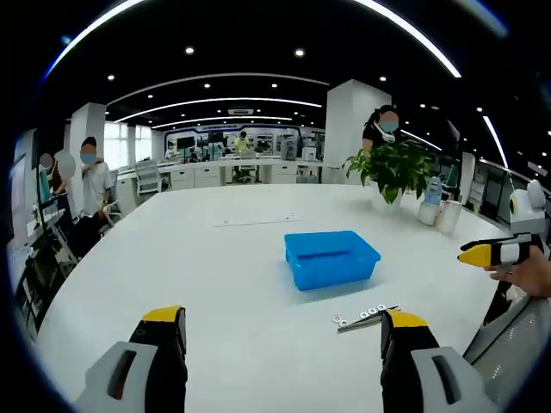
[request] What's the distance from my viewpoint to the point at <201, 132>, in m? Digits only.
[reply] 4.549
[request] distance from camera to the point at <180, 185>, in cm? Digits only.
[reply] 223.7
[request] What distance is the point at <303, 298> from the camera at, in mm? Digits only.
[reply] 282
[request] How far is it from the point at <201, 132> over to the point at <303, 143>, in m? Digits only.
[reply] 3.082
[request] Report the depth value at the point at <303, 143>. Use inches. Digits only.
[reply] 196.0
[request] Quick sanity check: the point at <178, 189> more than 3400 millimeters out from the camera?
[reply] No.
